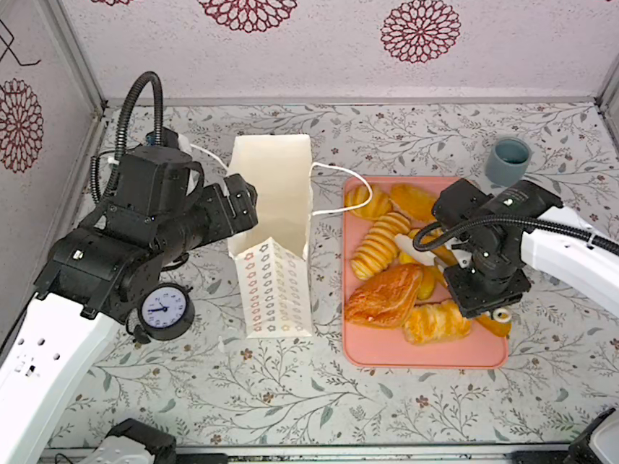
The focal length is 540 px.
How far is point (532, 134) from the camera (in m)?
1.183
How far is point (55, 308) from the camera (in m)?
0.443
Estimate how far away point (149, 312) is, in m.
0.888
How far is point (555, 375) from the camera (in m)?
0.854
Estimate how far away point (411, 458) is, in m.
0.786
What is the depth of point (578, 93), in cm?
127.6
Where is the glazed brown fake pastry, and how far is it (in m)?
(386, 299), 0.856 m
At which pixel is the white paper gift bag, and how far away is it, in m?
(271, 252), 0.724 m
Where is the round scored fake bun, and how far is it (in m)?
(375, 202), 1.014 m
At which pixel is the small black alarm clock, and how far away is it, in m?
(165, 311), 0.893 m
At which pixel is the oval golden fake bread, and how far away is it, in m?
(404, 195), 1.021 m
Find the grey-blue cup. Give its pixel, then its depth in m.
(506, 165), 1.048 m
